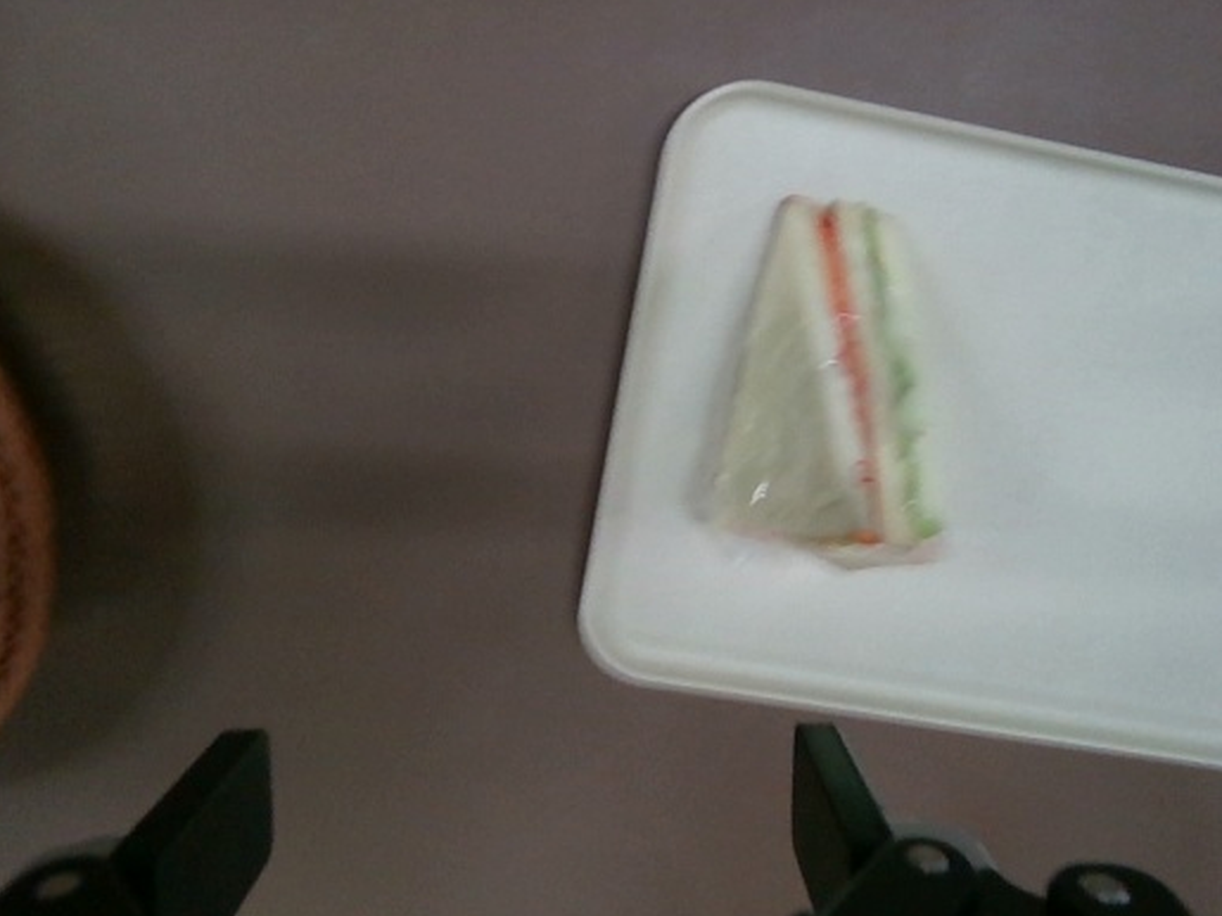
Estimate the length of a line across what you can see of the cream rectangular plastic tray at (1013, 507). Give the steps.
True size ≈ 26.8 cm
Edges: (974, 729), (1078, 152)
Size in pixels = sqrt((1078 - 974)^2 + (729 - 152)^2) = 586 px
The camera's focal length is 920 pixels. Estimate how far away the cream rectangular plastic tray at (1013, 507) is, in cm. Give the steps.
Distance from the camera = focal length * true size / size in pixels = 920 * 26.8 / 586 = 42.1 cm
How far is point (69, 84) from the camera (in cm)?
36.5
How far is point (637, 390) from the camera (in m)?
0.40
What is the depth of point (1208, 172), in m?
0.39
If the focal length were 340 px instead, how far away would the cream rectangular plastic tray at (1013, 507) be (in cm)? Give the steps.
Distance from the camera = focal length * true size / size in pixels = 340 * 26.8 / 586 = 15.5 cm
